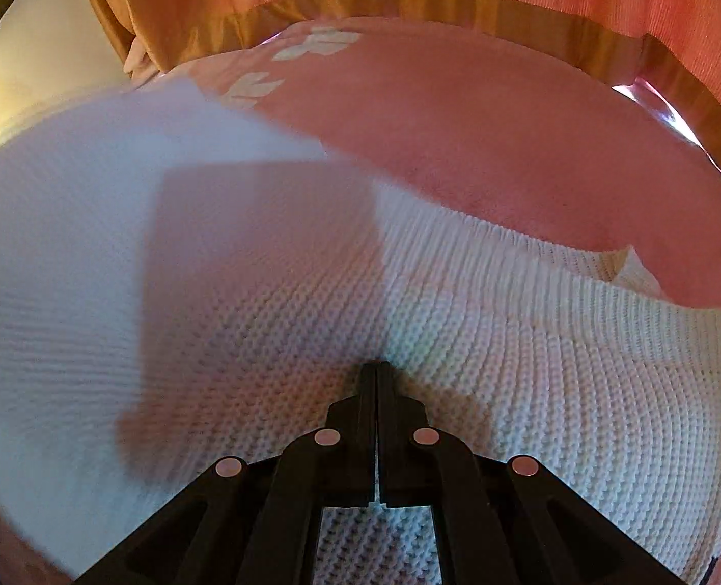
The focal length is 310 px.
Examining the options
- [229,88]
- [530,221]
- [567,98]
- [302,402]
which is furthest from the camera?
[229,88]

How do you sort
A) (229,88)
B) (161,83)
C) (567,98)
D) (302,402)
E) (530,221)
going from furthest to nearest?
(161,83) > (229,88) > (567,98) > (530,221) > (302,402)

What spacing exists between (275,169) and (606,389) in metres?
0.23

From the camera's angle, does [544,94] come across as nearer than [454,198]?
No

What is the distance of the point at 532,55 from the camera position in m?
0.24

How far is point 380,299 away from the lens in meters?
0.14

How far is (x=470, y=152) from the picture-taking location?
0.19 metres

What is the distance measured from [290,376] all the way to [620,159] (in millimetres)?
279

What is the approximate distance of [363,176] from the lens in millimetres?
185

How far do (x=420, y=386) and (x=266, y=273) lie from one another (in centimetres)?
9.1

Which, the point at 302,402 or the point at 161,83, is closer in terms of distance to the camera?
the point at 302,402

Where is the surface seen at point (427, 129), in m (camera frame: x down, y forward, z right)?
(-0.117, 0.201, 0.047)

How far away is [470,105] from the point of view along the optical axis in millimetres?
212

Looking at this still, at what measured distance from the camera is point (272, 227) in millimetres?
171

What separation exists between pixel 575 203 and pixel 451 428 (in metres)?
0.16

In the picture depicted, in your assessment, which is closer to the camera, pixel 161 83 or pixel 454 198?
pixel 454 198

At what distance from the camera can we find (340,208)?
0.17 m

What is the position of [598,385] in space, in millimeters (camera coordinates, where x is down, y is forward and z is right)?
(39, 101, 100)

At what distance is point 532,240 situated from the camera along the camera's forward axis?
14.8 cm

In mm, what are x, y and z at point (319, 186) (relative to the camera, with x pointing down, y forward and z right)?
(-65, 185, -26)

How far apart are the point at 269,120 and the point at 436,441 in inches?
10.50

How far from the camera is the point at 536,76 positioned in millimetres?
227

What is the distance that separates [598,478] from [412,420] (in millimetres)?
84
